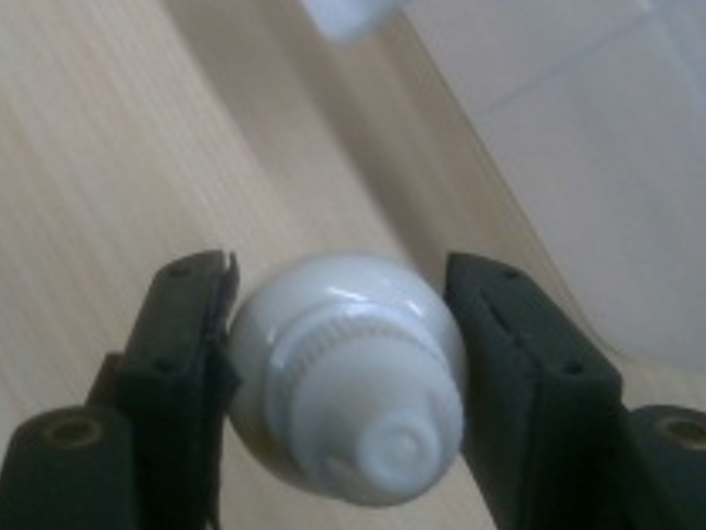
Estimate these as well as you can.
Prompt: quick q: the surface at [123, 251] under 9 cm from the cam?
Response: No.

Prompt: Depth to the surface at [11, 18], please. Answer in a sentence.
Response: The distance between the lens and the surface at [11, 18] is 18.1 cm.

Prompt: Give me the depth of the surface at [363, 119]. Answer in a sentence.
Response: Relative to the camera, the surface at [363, 119] sits at a depth of 20.3 cm.

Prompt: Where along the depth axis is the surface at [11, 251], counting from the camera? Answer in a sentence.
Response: The estimated depth of the surface at [11, 251] from the camera is 18.1 cm.

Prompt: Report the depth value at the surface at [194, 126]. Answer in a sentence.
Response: The surface at [194, 126] is at a depth of 19.2 cm.

